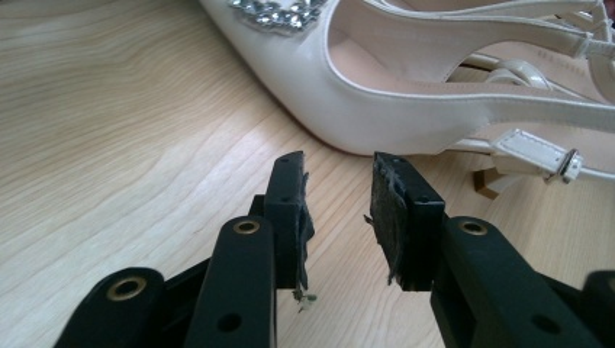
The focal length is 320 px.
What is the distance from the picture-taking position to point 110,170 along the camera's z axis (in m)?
0.124

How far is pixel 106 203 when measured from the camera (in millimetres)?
118

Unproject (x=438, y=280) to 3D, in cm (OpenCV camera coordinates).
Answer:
(3.2, 2.6, 7.7)

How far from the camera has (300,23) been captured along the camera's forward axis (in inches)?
5.44

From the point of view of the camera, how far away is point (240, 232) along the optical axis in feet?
0.226

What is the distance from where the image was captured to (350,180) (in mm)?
167

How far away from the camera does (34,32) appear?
134 mm

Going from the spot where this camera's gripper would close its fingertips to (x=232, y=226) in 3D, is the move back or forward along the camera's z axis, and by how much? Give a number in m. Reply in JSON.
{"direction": "back", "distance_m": 0.041}

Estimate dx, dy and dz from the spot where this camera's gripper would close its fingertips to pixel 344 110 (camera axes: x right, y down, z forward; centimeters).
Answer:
(0.7, -3.1, 3.5)

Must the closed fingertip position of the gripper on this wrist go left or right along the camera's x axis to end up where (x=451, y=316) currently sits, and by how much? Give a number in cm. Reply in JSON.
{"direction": "right", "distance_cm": 2.2}

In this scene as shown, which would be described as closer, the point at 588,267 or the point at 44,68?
the point at 44,68

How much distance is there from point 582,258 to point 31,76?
33.0 centimetres

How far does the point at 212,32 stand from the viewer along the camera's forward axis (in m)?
0.172

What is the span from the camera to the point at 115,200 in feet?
0.393

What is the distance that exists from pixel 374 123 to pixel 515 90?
0.195 feet

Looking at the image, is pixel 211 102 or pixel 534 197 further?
pixel 534 197

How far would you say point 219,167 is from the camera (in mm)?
142

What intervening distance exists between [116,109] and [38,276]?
0.069 m

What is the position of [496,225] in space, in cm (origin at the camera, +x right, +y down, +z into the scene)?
(11.9, 3.2, 19.7)

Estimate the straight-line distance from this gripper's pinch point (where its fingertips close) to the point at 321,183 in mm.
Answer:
48

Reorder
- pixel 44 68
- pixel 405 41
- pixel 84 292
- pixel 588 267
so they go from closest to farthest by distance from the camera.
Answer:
pixel 84 292 → pixel 44 68 → pixel 405 41 → pixel 588 267

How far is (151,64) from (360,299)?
147mm

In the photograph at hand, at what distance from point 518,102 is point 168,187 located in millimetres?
148

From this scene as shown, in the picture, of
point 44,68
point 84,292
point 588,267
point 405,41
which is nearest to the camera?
point 84,292

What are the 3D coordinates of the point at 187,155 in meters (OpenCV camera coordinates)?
(-0.053, -0.008, 0.138)

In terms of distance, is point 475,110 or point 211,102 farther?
point 211,102

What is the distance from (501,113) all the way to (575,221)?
16.6cm
